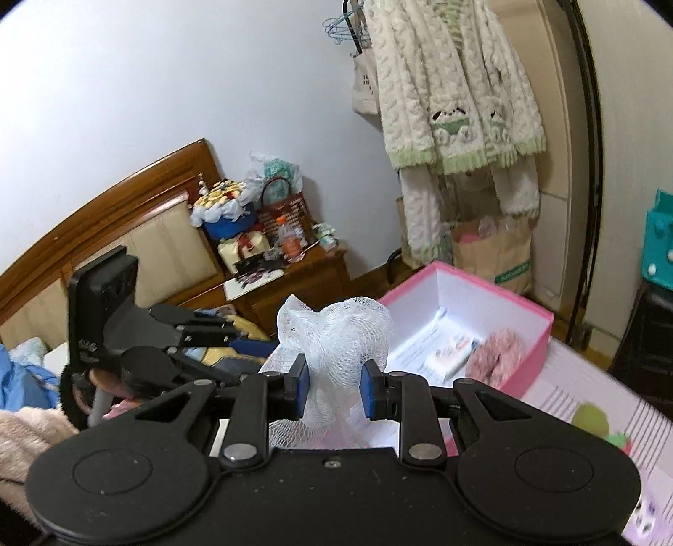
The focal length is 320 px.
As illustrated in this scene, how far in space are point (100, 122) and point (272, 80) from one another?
2.398 ft

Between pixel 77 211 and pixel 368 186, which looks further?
pixel 368 186

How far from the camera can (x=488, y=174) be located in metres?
1.110

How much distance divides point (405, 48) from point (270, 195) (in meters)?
0.742

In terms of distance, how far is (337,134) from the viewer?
1248mm

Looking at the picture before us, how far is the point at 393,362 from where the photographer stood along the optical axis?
0.444 m

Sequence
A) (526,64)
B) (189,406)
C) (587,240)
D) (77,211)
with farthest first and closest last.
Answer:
(77,211) > (526,64) > (587,240) > (189,406)

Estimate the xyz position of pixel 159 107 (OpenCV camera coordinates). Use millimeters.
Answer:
(-674, -717, 932)

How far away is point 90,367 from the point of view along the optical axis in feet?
0.579

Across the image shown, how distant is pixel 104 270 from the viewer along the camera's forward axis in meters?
0.181

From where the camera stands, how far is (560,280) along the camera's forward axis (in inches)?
41.00

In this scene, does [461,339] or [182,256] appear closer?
[461,339]

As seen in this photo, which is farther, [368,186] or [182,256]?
[368,186]

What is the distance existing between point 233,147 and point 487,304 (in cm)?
112.6

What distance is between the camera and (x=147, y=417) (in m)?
0.072

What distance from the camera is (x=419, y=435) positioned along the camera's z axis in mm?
66

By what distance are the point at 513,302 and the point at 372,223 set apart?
122.4cm

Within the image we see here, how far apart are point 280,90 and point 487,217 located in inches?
37.64

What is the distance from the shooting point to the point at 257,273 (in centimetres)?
108.2

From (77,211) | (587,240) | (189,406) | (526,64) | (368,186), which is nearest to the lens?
(189,406)

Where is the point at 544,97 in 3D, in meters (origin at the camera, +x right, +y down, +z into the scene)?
(0.697, -0.636, 0.699)

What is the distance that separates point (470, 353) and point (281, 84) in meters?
1.208

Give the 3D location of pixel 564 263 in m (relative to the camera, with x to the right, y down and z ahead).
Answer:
(0.924, -0.112, 0.992)
